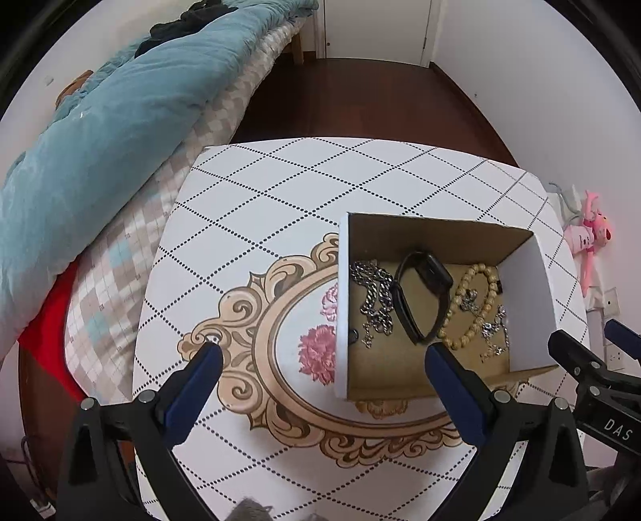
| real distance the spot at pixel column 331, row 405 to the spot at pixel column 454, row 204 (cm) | 24.5 |
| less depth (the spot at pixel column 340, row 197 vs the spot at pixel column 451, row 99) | spot at pixel column 340, row 197 |
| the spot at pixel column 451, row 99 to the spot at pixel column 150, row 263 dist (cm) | 174.9 |
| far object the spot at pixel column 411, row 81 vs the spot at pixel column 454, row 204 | spot at pixel column 411, row 81 |
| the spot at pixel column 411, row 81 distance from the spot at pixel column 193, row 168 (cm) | 168.0 |
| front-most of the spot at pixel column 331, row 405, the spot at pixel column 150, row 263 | spot at pixel column 331, row 405 |
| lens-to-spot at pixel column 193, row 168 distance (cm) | 28.2 |
